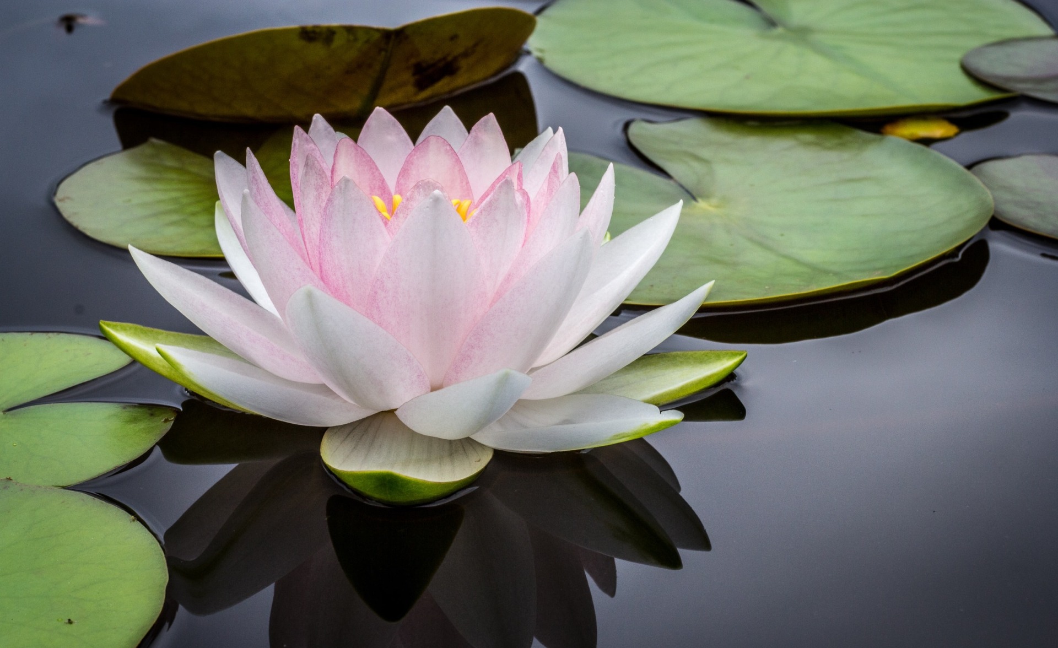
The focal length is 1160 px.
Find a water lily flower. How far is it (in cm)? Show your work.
Position in the image: (421, 298)
Endpoints: (104, 328), (687, 316)
Size in the image = sqrt((687 - 104)**2 + (328 - 316)**2) = 583 px
True size ~ 11.5 cm
Depth = focal length * true size / size in the image = 1160 * 11.5 / 583 = 22.9 cm
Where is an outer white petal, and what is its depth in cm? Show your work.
Position in the image: (264, 389)
Endpoints: (158, 350), (373, 412)
Size in the image = sqrt((373 - 158)**2 + (412 - 350)**2) = 224 px
True size ~ 4.4 cm
Depth = focal length * true size / size in the image = 1160 * 4.4 / 224 = 22.8 cm
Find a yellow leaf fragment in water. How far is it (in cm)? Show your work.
Position in the image: (922, 128)
Endpoints: (883, 128), (957, 129)
Size in the image = sqrt((957 - 883)**2 + (129 - 128)**2) = 74 px
True size ~ 2.3 cm
Depth = focal length * true size / size in the image = 1160 * 2.3 / 74 = 36.1 cm
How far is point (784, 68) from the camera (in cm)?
37.7
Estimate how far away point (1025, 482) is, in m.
0.24
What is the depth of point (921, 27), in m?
0.40
